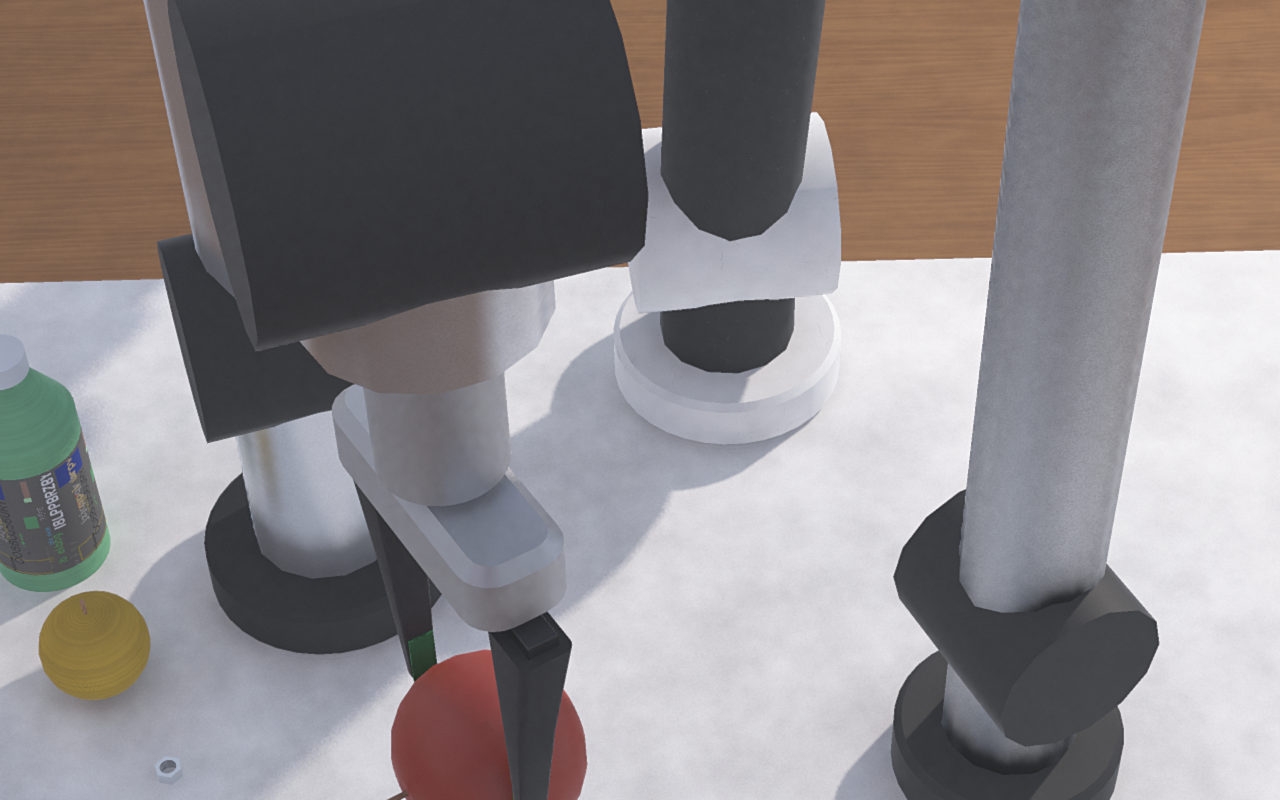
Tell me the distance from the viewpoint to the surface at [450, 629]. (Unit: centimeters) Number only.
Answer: 137
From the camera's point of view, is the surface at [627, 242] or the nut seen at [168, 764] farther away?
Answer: nut seen at [168, 764]
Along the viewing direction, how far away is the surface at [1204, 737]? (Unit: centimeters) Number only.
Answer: 131
